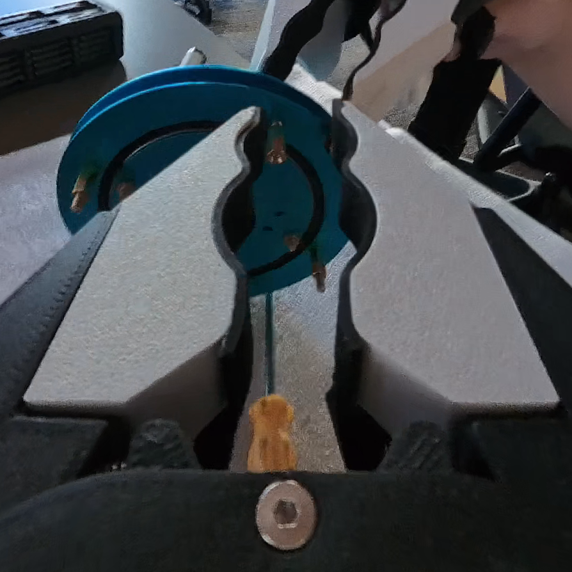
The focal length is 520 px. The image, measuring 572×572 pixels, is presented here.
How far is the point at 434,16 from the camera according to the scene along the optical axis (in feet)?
0.55

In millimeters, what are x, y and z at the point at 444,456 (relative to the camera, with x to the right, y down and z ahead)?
(18, 18, 64)

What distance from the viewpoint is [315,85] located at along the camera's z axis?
40.0 centimetres

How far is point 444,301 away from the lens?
79 mm

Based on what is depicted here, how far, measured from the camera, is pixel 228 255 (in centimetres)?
8.8

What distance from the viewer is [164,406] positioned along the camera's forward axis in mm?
73

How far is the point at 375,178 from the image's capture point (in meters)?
0.10

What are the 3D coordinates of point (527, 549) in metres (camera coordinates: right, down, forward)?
(0.023, 0.023, 0.055)

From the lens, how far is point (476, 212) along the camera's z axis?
0.09m

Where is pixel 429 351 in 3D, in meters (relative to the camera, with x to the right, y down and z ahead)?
(0.020, 0.007, 0.073)

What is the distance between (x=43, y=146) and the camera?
0.30m

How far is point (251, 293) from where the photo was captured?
0.745ft
